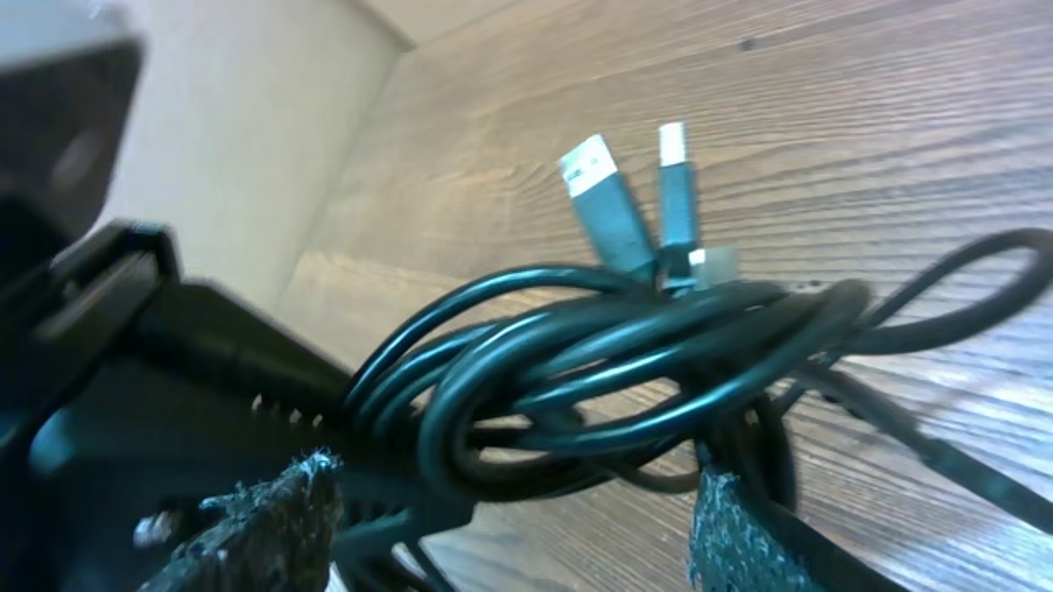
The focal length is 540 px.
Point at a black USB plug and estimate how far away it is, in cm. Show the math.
Position in the image: (601, 198)
Opposite edges: (585, 228), (634, 204)
Span in the image = √((634 − 585)² + (228 − 204)²) = 55 px
Actual span ≈ 1.3 cm
Depth = focal length × actual span / span in the image = 540 × 1.3 / 55 = 12.8 cm
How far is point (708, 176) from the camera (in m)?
0.36
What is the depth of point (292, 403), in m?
0.11
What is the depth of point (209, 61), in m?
0.76
